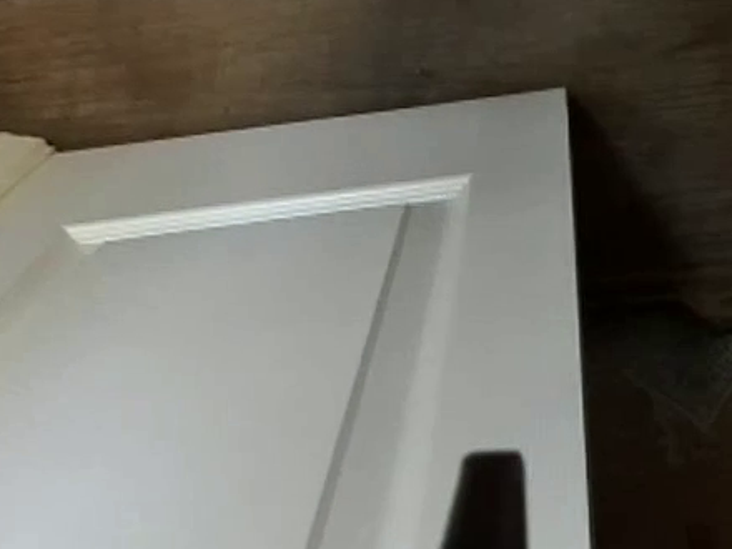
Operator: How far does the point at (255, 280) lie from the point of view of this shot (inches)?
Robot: Approximately 31.9 inches.
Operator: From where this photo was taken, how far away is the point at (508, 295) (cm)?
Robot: Approximately 70.5 centimetres.
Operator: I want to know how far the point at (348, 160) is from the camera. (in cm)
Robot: Around 101.7 centimetres.
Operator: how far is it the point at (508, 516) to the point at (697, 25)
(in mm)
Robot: Roughly 1021 millimetres.
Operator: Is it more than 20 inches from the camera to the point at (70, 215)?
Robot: yes
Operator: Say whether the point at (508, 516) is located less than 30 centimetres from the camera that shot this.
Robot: yes
